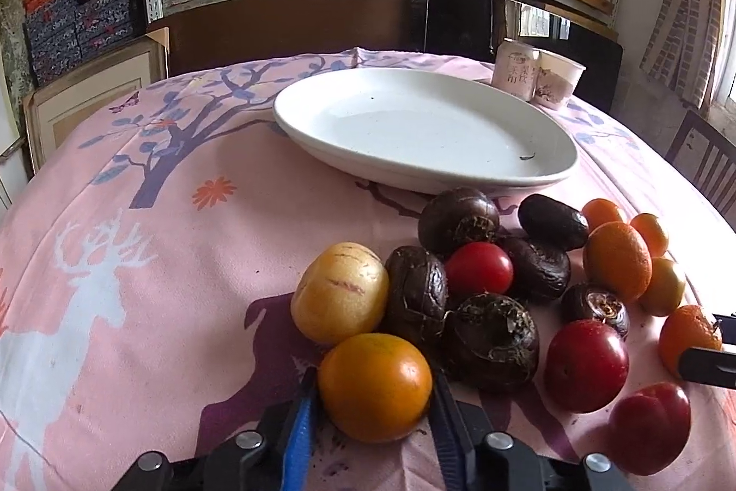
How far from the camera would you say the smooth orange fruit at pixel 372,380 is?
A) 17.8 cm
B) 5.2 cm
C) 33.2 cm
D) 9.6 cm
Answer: D
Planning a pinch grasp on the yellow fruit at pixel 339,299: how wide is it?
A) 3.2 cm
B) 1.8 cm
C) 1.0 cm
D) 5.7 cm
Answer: A
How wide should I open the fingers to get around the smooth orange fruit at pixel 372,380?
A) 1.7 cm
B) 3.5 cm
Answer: B
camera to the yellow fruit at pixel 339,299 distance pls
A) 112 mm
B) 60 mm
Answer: A
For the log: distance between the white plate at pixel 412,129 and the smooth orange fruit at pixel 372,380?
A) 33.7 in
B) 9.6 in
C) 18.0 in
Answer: B
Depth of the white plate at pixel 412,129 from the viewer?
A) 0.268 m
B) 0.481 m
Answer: A
